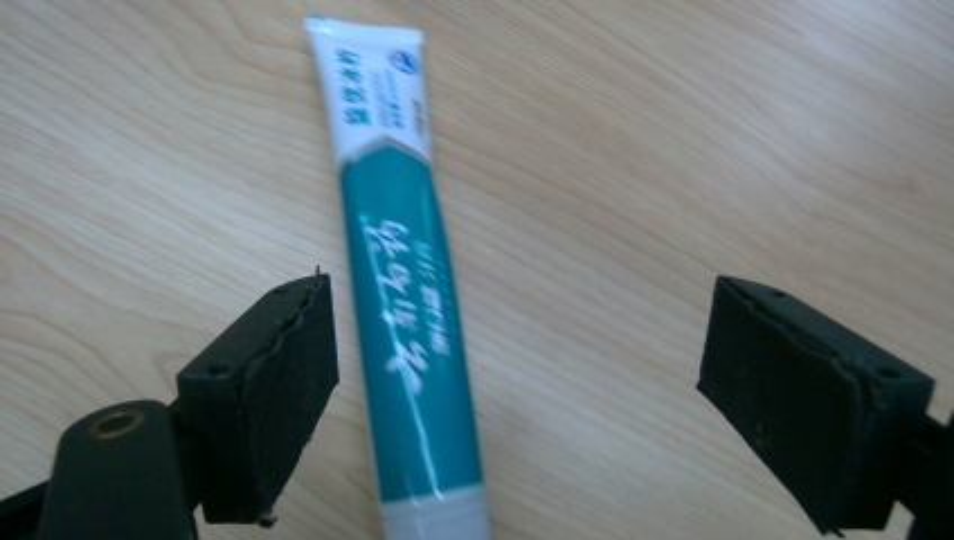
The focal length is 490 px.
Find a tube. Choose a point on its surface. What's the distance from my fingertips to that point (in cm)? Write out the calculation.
Where the fingertips would meet: pixel (514, 298), depth ≈ 11.2 cm
Tube: pixel (401, 304), depth ≈ 14.5 cm
Ahead = object depth - fingertip depth = 14.5 - 11.2 = 3.3 cm
Right of the fingertips ≈ -3.1 cm
Down from the fingertips ≈ 0.4 cm
Total distance = sqrt(ahead^2 + right^2 + down^2) = sqrt(3.3^2 + (-3.1)^2 + 0.4^2) = 4.5 cm
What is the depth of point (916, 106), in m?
0.25
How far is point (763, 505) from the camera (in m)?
0.17
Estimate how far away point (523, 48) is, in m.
0.22
